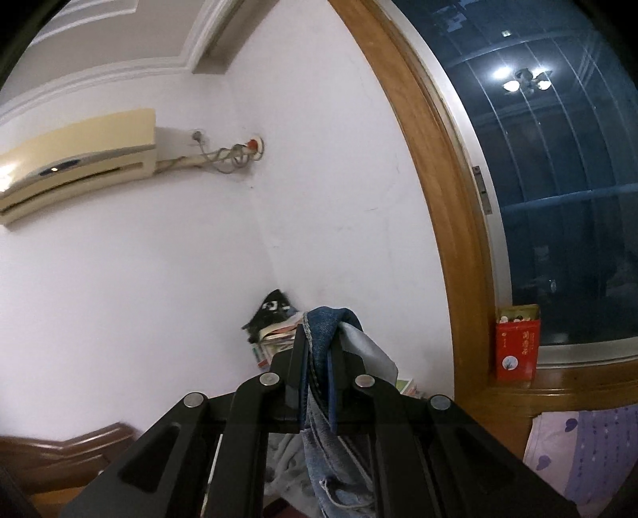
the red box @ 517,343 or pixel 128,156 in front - the red box @ 517,343
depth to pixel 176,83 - 0.79 m
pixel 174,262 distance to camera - 0.83 m
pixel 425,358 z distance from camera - 0.58 m
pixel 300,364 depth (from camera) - 0.09 m
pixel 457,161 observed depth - 0.43 m
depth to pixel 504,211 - 0.45 m
